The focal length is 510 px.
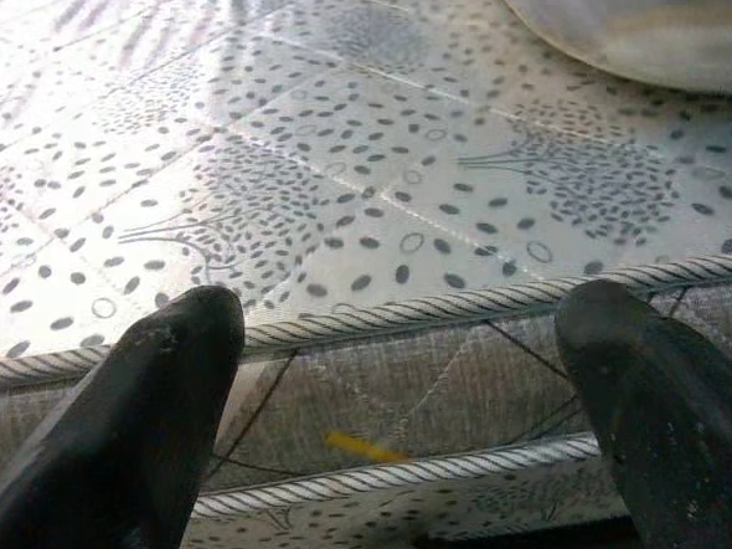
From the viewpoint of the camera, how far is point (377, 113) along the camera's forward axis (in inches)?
10.57

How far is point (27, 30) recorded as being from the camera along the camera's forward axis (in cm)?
39.6

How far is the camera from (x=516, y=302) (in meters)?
0.18

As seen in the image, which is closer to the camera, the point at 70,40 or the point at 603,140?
the point at 603,140

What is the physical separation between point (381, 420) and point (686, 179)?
0.537ft

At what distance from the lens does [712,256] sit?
18.1 cm

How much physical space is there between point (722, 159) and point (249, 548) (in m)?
0.30

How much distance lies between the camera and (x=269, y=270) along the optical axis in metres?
0.20

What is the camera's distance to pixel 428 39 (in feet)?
1.09

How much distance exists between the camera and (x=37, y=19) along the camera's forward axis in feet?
1.35

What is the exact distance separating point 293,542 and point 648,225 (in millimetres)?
236

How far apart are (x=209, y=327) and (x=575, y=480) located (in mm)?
221

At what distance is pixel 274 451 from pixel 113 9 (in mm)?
395

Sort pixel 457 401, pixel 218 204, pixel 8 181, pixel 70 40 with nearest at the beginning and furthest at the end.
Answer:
pixel 457 401, pixel 218 204, pixel 8 181, pixel 70 40

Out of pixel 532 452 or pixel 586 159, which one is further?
pixel 586 159

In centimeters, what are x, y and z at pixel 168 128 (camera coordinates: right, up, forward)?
(-10.7, 7.9, 27.5)

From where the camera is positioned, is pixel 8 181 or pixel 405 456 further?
pixel 8 181

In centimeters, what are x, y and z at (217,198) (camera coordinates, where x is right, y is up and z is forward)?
(-6.7, 3.4, 23.0)

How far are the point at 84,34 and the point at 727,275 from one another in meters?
0.43

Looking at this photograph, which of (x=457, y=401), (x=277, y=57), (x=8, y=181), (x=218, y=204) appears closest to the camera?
(x=457, y=401)

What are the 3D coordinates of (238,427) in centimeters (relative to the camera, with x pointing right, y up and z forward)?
(-4.6, -5.6, 18.3)

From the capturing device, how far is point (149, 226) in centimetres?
22.1

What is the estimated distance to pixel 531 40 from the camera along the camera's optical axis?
320mm
